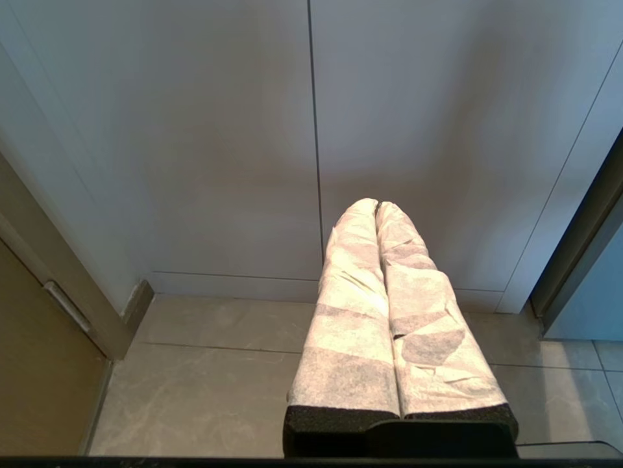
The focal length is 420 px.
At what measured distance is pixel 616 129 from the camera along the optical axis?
0.711 metres

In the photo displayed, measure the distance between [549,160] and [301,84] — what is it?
0.479 metres

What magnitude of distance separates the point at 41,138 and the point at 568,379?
1.253 m

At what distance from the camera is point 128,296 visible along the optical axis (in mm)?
1113

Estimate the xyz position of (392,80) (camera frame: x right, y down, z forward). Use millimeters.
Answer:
(130, -250, 688)

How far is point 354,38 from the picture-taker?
645 mm

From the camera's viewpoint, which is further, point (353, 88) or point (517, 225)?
point (517, 225)

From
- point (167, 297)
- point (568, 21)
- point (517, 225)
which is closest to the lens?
point (568, 21)

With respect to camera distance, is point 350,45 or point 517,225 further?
point 517,225

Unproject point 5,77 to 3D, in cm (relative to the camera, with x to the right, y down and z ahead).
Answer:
(-47.7, -24.5, 69.4)

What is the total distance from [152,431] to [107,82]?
0.734 metres

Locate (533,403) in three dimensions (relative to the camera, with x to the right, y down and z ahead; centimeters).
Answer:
(52.5, 40.2, 98.2)

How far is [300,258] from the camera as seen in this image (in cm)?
105.8

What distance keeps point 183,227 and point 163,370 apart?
36.2 cm

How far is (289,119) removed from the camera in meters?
0.763

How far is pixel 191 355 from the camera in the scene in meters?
1.097

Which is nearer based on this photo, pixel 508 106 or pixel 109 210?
pixel 508 106

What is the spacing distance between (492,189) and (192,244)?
69.4cm

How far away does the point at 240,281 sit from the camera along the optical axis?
3.782 feet

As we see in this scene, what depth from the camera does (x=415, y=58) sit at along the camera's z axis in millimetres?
657

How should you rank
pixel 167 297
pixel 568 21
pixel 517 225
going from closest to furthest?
pixel 568 21 → pixel 517 225 → pixel 167 297

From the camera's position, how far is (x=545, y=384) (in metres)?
1.012

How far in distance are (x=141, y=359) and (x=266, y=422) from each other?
14.13 inches
